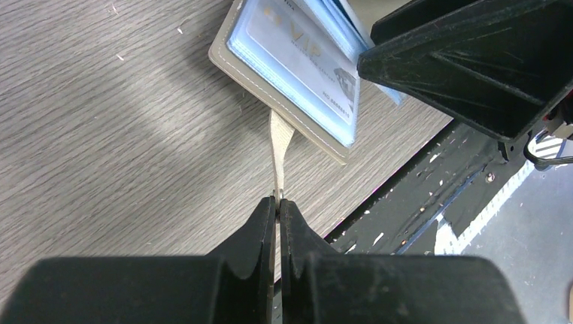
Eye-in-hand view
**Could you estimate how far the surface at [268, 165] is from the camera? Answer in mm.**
216 millimetres

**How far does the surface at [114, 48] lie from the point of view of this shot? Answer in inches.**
6.4 inches

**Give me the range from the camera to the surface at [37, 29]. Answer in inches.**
5.8 inches

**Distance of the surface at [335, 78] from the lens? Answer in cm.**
18.7 centimetres

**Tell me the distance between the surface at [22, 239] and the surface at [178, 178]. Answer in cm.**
7.9 centimetres

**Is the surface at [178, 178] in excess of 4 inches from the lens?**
Yes

